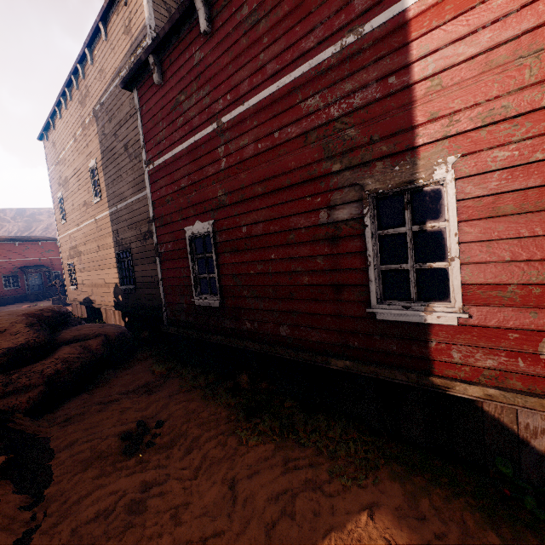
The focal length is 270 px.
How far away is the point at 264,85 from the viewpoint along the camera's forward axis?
4.17 meters

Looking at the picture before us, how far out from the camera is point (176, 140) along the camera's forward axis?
5855 millimetres

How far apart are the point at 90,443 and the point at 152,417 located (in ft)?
2.97

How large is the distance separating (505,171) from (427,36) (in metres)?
1.59

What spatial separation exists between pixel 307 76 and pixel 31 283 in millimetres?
48886

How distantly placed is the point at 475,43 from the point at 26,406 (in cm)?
812

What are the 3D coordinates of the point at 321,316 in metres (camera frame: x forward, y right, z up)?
(3.99, 0.72, -0.64)

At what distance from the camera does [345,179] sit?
11.5 ft

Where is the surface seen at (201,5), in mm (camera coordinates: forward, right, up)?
(4656, -1215, 4562)

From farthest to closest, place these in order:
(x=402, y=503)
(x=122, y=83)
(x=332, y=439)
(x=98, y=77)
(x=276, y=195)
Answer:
1. (x=98, y=77)
2. (x=122, y=83)
3. (x=276, y=195)
4. (x=332, y=439)
5. (x=402, y=503)

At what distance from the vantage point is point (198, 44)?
5.02 meters

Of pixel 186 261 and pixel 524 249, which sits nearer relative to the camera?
pixel 524 249

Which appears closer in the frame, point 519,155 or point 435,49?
point 519,155

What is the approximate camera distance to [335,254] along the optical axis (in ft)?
12.2

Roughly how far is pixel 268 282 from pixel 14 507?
3915mm

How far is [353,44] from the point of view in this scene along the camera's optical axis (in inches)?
127

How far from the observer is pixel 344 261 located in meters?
3.64

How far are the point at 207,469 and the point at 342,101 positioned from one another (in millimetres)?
4903

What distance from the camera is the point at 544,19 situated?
2225 mm

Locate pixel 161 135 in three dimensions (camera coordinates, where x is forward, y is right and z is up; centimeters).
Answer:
(624, -254, 313)

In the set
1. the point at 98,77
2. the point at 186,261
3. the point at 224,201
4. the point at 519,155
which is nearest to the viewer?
the point at 519,155

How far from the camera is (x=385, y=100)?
10.1 ft

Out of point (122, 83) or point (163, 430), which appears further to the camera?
point (122, 83)
